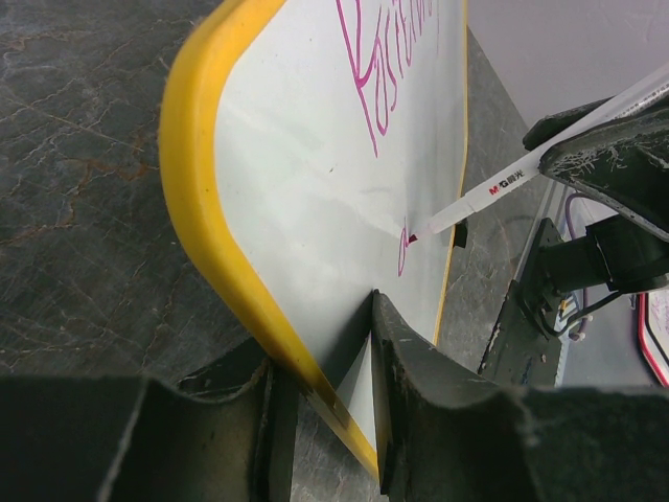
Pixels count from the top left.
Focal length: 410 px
How far into the scene is the point at x=295, y=116, counting from the camera?
1. 46 mm
2. 84 mm
2. 84 mm
Where along the depth axis is the point at x=321, y=271, counting from the camera?
1. 339 mm
2. 615 mm
3. 187 mm
4. 103 mm
4. 103 mm
how much further is the point at x=54, y=199 than the point at x=204, y=242 from the cam
1. 193 mm
2. 276 mm
3. 135 mm
3. 135 mm
Is the point at x=226, y=255 nearer to the point the photo was taken from than the point at x=321, y=366?
1. No
2. Yes
2. Yes
How far does the point at x=633, y=240 lie from the point of view of this shot?
1. 150 mm
2. 743 mm
3. 436 mm
4. 256 mm
3. 436 mm
Based on this photo, what's the distance between the point at x=633, y=240 and the point at x=204, y=242?
1. 503 mm
2. 102 mm
3. 296 mm
4. 173 mm
1. 503 mm
Measure how far the point at x=295, y=116 and the point at x=54, y=199 are from each other.
1. 171 mm
2. 247 mm
1. 171 mm
How far is the point at x=226, y=255 to the point at x=321, y=366?
1. 104 mm
2. 53 mm
2. 53 mm
